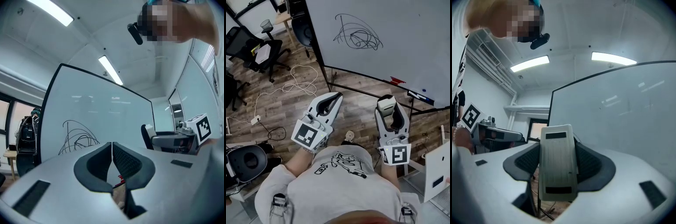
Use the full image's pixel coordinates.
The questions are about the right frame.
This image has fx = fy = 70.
### Give the depth of the spot at (x=539, y=143) relative to the camera. Give it in mm. Use a full sentence.
The distance from the camera to the spot at (x=539, y=143) comes out to 92 mm.

### What's the camera's distance to the spot at (x=615, y=106) in mm? Use a full sentence.
The distance from the camera to the spot at (x=615, y=106) is 314 mm.

### In this image, which is closer: the eraser located at (x=556, y=162) or the spot at (x=588, y=76)? Use a full sentence.
Between the eraser located at (x=556, y=162) and the spot at (x=588, y=76), the one more in the foreground is the eraser located at (x=556, y=162).

### Is the spot at (x=594, y=58) set back farther from the camera than the spot at (x=509, y=125)?
No

### ok so the spot at (x=527, y=98) and the spot at (x=578, y=70), which one is further away from the camera in this shot
Use a full sentence.
In this photo, of the spot at (x=527, y=98) and the spot at (x=578, y=70), the more distant one is the spot at (x=527, y=98).

